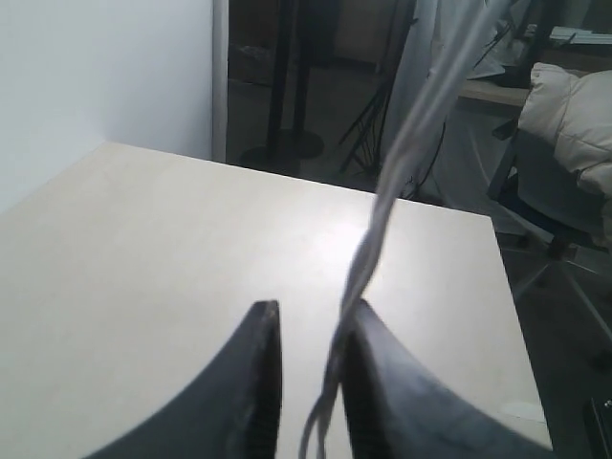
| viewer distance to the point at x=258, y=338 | 9 cm. |
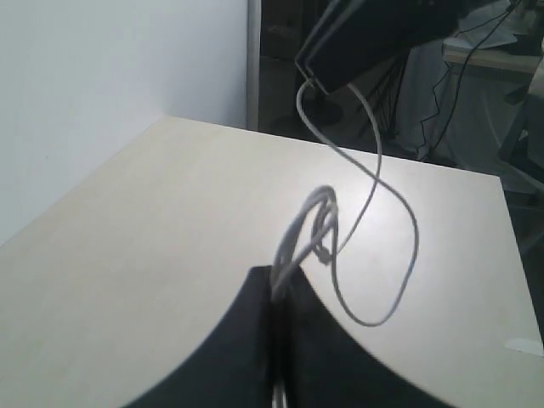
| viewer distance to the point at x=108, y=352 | 46 cm. |
